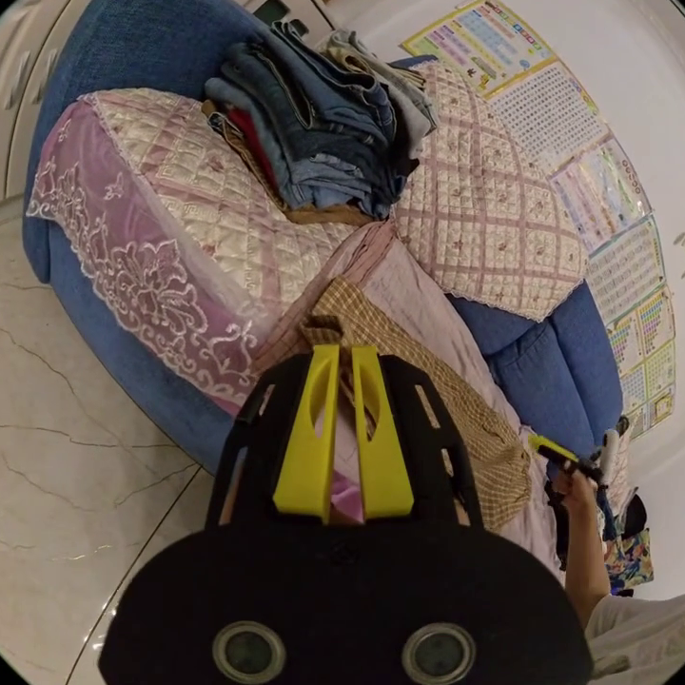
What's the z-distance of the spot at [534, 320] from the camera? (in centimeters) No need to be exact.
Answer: Around 119 cm.
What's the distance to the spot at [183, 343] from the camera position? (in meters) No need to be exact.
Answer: Maybe 0.39 m.
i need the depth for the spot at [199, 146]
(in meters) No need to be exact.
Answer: The spot at [199, 146] sits about 0.45 m away.
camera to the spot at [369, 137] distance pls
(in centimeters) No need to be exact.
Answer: I'd say 56 cm.
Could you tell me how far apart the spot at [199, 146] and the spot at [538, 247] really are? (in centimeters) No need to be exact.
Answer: It's about 140 cm.
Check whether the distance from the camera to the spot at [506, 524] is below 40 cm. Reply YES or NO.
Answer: NO
